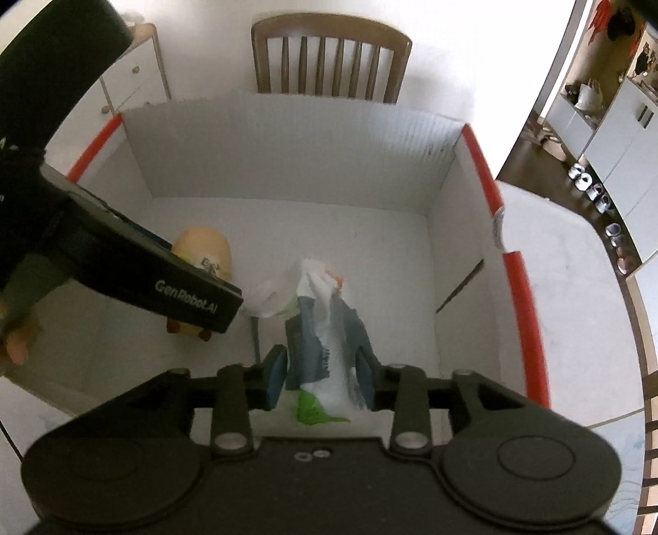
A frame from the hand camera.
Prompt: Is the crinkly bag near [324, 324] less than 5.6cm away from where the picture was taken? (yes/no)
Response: No

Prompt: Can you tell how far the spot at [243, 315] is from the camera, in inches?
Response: Roughly 8.5in

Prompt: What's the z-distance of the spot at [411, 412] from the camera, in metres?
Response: Roughly 0.068m

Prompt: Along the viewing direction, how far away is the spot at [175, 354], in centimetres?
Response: Roughly 19.9cm

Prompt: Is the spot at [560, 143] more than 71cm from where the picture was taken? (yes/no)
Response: Yes

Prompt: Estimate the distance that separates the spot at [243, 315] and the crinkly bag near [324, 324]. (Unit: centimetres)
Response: Roughly 9.9cm

